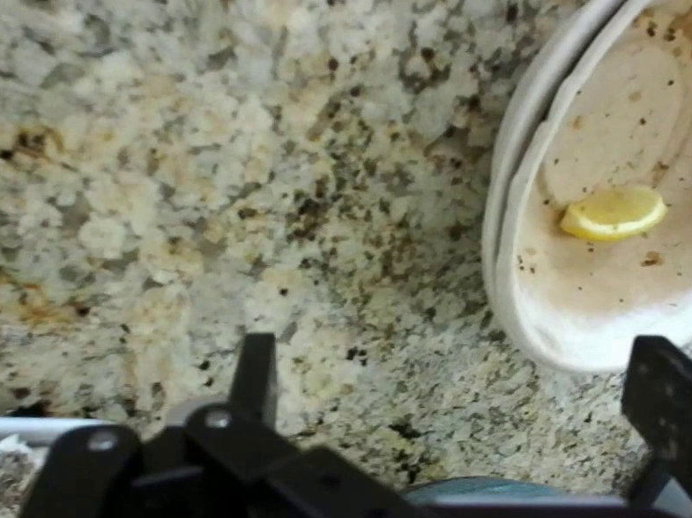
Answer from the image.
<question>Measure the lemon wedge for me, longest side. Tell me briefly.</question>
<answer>About 56 millimeters, I think.</answer>
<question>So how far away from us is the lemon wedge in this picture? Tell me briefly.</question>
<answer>Roughly 324 millimeters.</answer>
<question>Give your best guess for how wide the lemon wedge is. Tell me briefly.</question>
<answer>Best guess: 27 millimeters.</answer>
